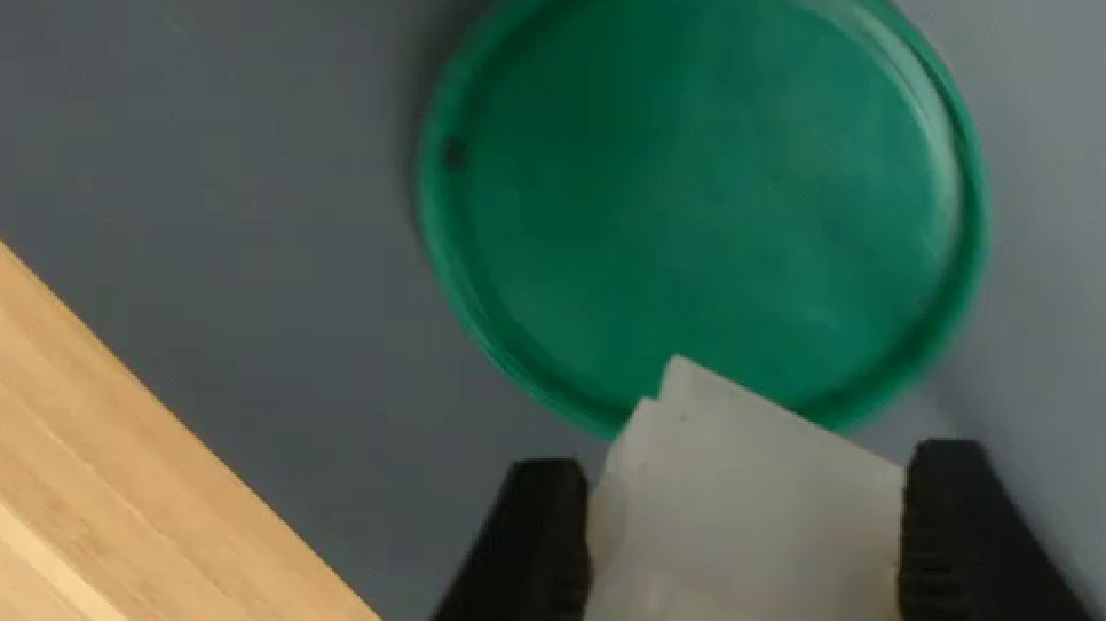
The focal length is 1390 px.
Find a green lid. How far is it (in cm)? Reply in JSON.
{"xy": [697, 150], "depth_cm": 21.8}
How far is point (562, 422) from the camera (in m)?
0.24
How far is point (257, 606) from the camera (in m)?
0.27
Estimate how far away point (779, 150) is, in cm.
21.7
